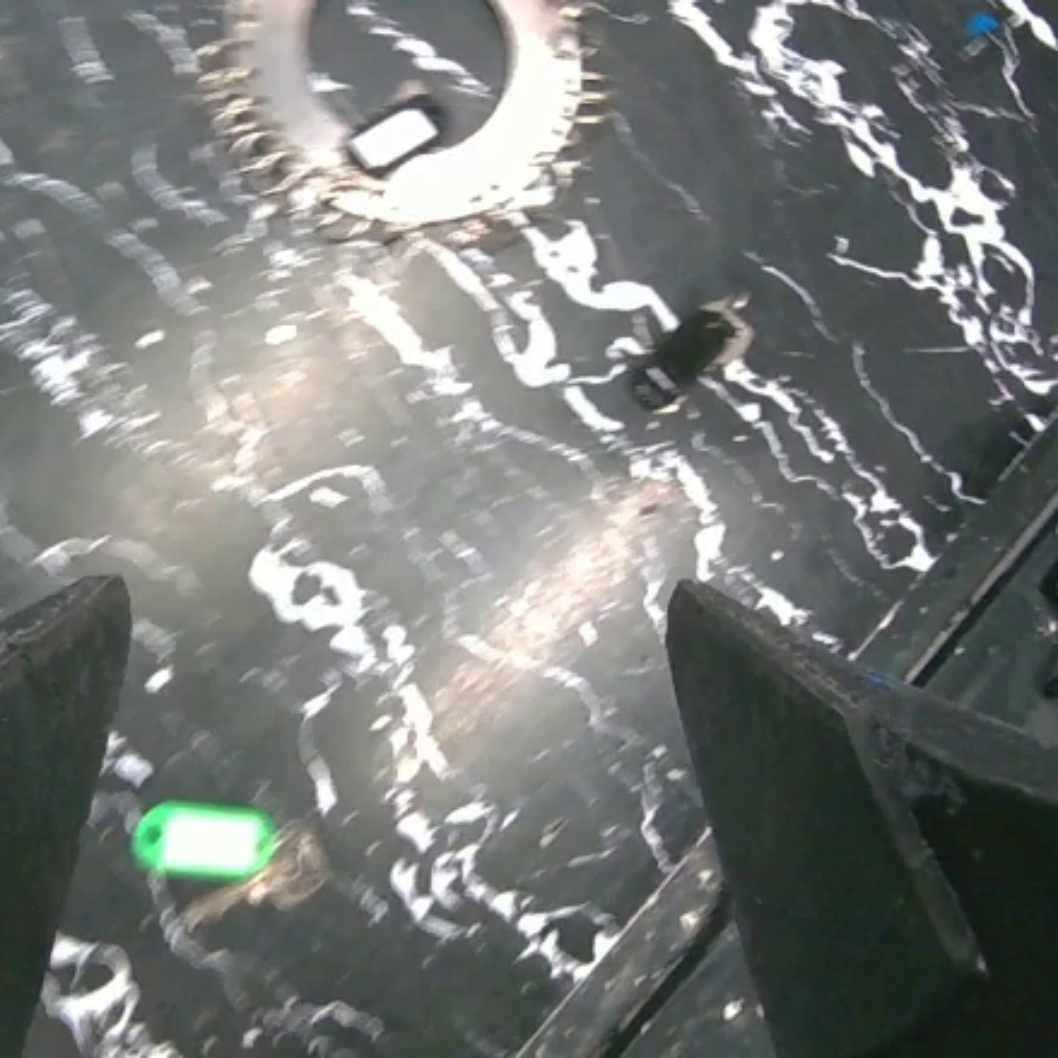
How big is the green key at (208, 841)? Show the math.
Actual size ≈ 5.1 cm
Opposite edges: (134, 834), (275, 849)
Apparent size = √((275 - 134)² + (849 - 834)²) = 142 px
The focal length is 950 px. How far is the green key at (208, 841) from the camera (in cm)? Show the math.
Distance from the camera = focal length × actual size / apparent size = 950 × 5.1 / 142 = 34.1 cm
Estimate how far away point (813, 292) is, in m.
0.40
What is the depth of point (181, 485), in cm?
35.3
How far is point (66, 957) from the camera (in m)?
0.33
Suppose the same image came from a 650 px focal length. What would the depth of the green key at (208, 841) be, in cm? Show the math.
Distance from the camera = focal length × actual size / apparent size = 650 × 5.1 / 142 = 23.3 cm
